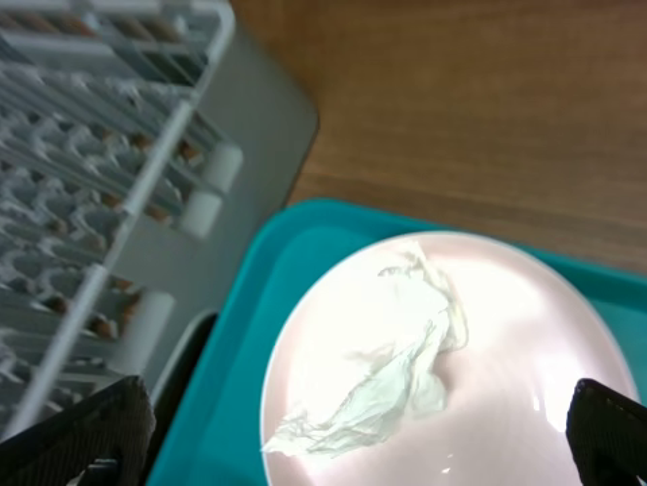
If you stretched a string from the spot at pixel (x=520, y=381) straight to the spot at pixel (x=554, y=39), how long would it be? Roughly is fine.
0.22 m
Looking at this photo, what's the depth of the spot at pixel (x=144, y=33)? Roughly is fine.
0.31 m
Which of the spot at pixel (x=399, y=443) or the spot at pixel (x=293, y=281) is the shorter distance from the camera?
the spot at pixel (x=399, y=443)
How far apart, point to point, are the spot at pixel (x=399, y=443) and the spot at pixel (x=293, y=281)? Roughly is fine.
0.12 m
